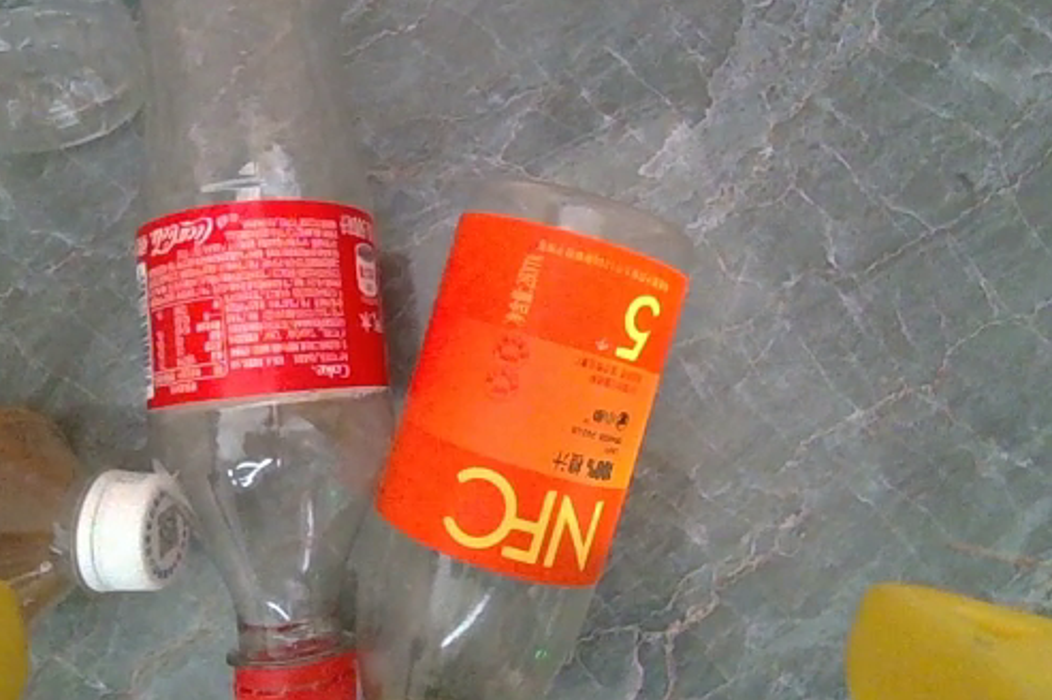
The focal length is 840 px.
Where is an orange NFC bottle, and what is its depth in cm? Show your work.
Position in the image: (564, 284)
Opposite edges: (383, 484), (606, 552)
Size in the image = √((606 − 383)² + (552 − 484)²) = 233 px
Actual size ≈ 5.4 cm
Distance from the camera = focal length × actual size ÷ size in the image = 840 × 5.4 ÷ 233 = 19.5 cm
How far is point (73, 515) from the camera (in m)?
0.206
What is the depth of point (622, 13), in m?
0.250
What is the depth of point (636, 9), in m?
0.250
